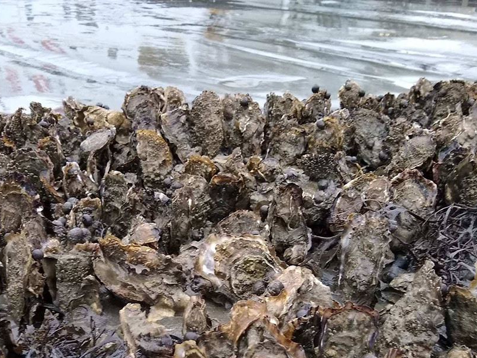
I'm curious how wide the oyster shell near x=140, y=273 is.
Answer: 56 mm.
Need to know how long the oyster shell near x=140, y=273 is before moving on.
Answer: 100 mm.
